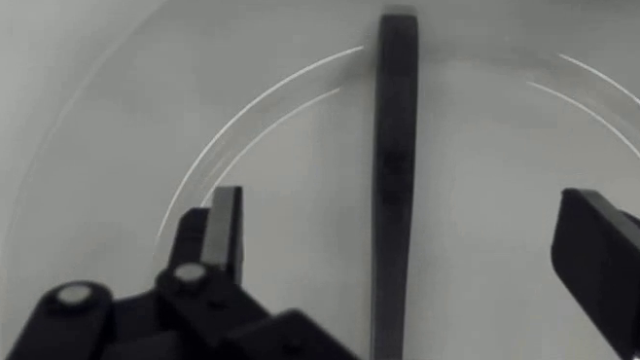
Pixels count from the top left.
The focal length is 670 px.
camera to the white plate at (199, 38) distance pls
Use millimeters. 177 mm.
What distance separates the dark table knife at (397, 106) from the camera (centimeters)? 18.5 cm.
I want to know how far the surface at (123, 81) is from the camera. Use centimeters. 17.6 cm.
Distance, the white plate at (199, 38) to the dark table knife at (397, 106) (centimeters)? 5.7 cm.
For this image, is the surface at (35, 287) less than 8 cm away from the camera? No.
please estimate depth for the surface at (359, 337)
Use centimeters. 21.6 cm.
